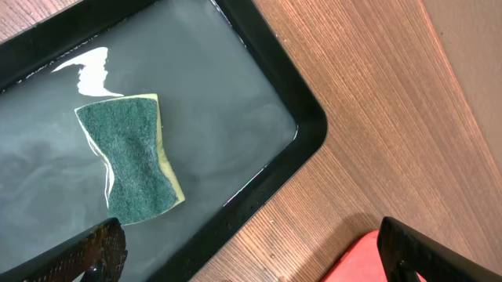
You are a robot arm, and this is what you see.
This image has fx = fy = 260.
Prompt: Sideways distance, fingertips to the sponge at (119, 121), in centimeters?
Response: Close to 8.7 centimeters left.

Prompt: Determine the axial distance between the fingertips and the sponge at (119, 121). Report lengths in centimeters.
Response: The sponge at (119, 121) is 8.7 centimeters ahead.

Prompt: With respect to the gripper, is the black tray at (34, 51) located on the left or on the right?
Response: Hmm, left.

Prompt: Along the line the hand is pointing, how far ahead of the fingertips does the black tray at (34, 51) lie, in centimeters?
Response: It's 9.9 centimeters.

